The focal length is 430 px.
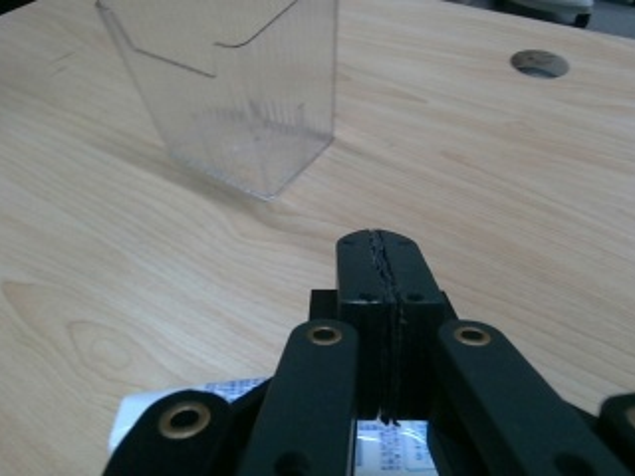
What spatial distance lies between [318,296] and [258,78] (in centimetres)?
15.6

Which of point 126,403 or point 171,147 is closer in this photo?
point 126,403

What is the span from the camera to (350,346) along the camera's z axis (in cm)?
6.8

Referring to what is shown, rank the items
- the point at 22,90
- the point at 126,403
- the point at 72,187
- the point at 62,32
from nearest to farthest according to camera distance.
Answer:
1. the point at 126,403
2. the point at 72,187
3. the point at 22,90
4. the point at 62,32

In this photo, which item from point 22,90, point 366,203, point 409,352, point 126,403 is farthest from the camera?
point 22,90

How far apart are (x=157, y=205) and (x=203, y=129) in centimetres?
6.1

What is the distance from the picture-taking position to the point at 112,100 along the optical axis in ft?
1.21

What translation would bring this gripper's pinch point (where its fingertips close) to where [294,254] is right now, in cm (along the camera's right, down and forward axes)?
(-2.7, 0.3, 13.9)

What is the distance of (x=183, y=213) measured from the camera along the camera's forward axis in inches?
10.98

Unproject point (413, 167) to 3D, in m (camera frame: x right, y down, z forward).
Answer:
(0.066, -0.048, 0.292)

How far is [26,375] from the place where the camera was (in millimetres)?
215

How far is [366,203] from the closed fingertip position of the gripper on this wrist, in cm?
16.5

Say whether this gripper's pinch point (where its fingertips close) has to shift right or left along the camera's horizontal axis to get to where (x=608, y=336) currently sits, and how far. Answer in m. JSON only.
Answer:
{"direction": "right", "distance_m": 0.130}

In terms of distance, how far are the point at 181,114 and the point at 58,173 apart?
4.61 inches

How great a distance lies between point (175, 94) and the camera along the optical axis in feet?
0.82

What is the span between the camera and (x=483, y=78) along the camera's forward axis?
0.36m

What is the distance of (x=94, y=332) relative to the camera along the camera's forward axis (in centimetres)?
22.8

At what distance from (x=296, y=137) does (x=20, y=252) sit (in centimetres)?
18.0

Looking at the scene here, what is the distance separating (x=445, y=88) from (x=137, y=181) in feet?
0.82

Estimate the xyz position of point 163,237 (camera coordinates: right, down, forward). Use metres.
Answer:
(-0.093, -0.001, 0.267)

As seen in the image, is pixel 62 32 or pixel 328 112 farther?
pixel 62 32

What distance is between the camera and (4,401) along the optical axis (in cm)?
20.8

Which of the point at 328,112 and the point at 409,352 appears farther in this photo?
the point at 328,112

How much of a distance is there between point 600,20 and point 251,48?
6.268ft

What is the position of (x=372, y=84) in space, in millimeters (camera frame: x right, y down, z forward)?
(46, -130, 362)

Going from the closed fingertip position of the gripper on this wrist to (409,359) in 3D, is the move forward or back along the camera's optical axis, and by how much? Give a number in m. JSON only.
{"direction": "back", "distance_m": 0.034}

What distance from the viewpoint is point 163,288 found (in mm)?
243
